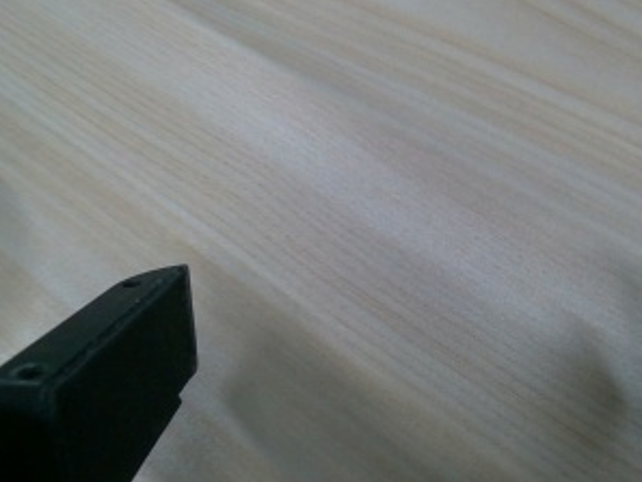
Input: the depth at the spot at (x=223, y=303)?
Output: About 4.5 in.
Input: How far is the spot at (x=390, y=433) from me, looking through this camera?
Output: About 3.9 in.
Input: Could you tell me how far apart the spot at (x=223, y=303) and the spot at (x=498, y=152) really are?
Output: About 3.1 in.
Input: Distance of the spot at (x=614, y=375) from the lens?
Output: About 3.9 in.
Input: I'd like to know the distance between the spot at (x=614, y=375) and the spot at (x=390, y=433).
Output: About 2.1 in.
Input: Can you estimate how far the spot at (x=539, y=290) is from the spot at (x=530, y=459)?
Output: About 1.5 in.
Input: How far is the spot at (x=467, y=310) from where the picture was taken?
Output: About 4.2 in.
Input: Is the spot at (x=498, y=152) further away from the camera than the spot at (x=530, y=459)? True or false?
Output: True.
